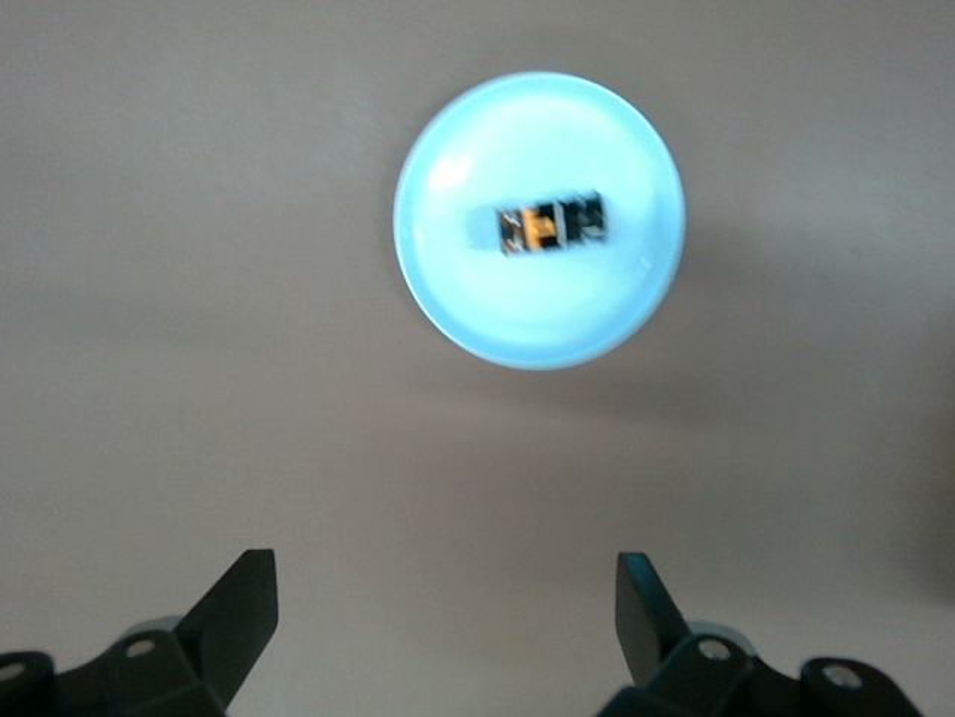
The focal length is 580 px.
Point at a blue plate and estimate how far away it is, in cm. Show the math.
Position in the image: (531, 138)
Edges: (539, 73), (539, 368)
Size in the image = 368 - 73 = 295 px
True size ≈ 18.7 cm
Depth = focal length · true size / size in the image = 580 · 18.7 / 295 = 36.8 cm
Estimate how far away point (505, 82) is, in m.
0.353
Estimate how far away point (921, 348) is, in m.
0.407
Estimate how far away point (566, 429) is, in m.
0.430
